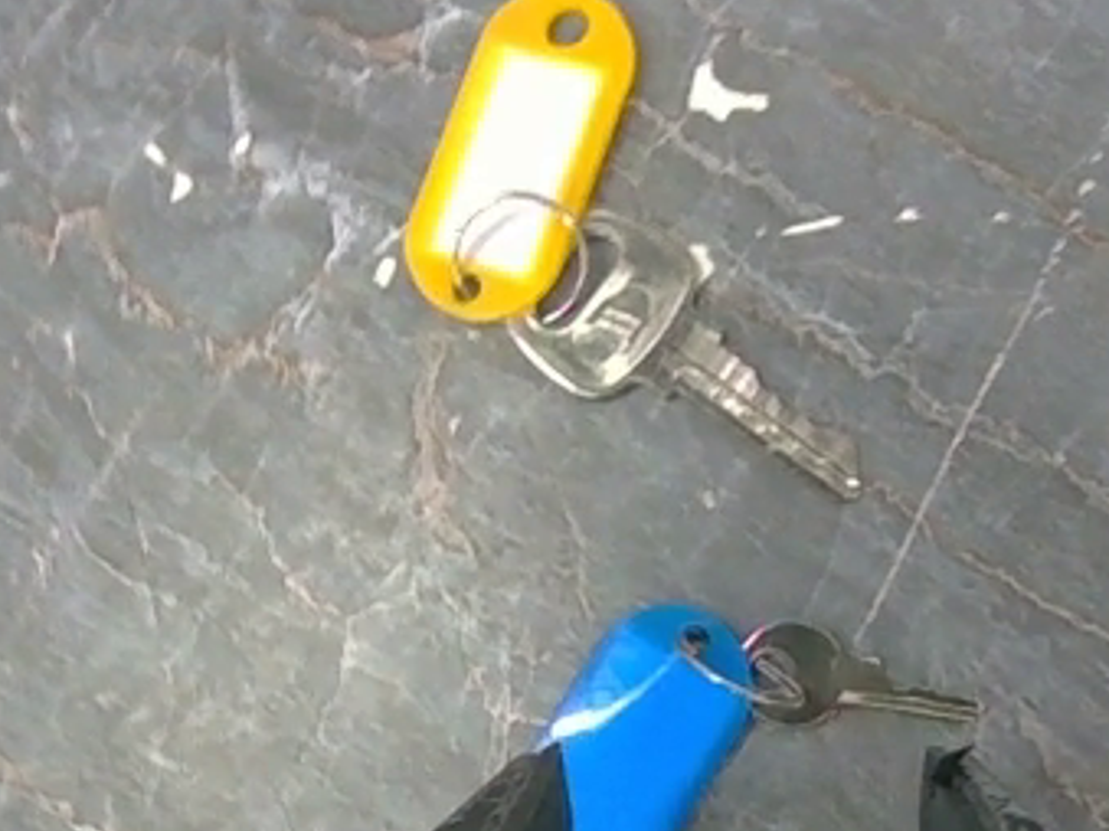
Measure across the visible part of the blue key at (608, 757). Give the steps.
Actual span ~ 2.2 cm
Edges: (552, 722), (693, 810)
Apparent span = sqrt((693 - 552)**2 + (810 - 722)**2) = 166 px
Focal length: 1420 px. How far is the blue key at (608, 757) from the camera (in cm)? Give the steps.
Depth = focal length * actual span / apparent span = 1420 * 2.2 / 166 = 18.8 cm
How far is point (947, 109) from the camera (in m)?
0.194
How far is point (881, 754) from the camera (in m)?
0.188
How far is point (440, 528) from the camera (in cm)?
19.1
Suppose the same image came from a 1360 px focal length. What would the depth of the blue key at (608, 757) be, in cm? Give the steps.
Depth = focal length * actual span / apparent span = 1360 * 2.2 / 166 = 18.0 cm
